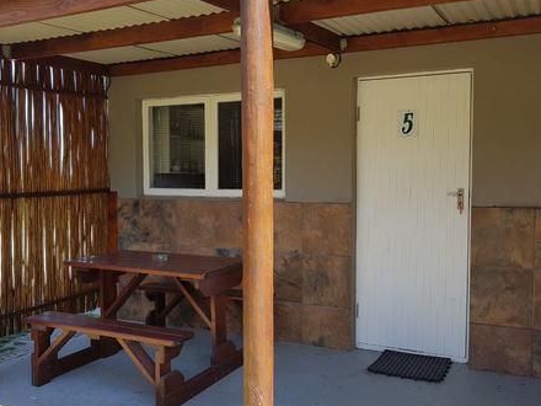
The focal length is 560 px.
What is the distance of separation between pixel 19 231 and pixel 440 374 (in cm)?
385

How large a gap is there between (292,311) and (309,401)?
1.26 m

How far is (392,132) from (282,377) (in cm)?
211

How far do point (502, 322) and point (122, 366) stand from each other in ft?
9.56

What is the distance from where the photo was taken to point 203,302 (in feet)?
15.3

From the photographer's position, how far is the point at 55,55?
16.6 feet

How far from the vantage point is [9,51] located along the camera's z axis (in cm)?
492

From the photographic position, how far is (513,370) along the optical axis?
4.13 meters

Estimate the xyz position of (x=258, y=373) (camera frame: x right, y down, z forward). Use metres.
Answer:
(-0.05, 0.76, 2.53)

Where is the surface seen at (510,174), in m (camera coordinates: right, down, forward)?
(1.75, -0.21, 4.07)

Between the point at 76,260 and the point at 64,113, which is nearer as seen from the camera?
the point at 76,260

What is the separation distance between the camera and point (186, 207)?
213 inches

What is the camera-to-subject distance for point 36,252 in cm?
535

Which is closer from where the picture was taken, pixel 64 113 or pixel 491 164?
pixel 491 164

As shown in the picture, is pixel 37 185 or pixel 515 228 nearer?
pixel 515 228

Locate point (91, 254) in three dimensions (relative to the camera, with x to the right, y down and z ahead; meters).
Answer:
(-1.88, 0.54, 5.93)

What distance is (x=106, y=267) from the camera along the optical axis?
13.9 ft

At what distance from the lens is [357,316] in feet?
15.7

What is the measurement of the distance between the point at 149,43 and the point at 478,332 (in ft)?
11.1

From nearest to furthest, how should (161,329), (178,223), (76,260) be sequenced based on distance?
(161,329), (76,260), (178,223)

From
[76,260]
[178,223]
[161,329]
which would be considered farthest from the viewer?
[178,223]

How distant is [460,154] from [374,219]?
0.88 m

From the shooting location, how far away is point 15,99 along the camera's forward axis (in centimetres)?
512
